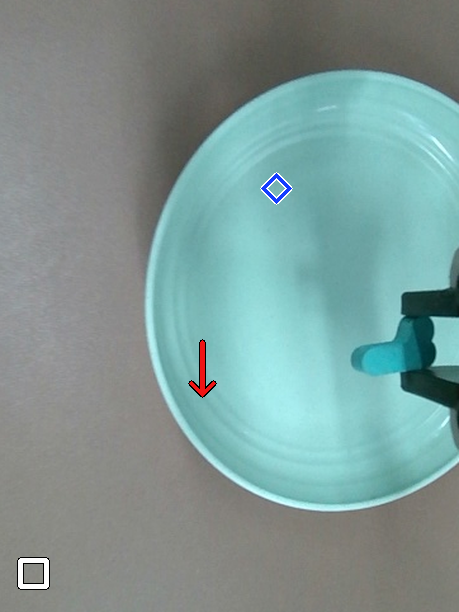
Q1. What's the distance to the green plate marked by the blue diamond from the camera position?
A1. Around 0.221 m.

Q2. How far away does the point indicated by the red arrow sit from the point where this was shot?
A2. 0.217 m from the camera.

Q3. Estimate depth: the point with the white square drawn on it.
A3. Its depth is about 0.220 m.

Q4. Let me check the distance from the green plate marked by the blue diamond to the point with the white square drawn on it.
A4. Roughly 0.205 m in a straight line.

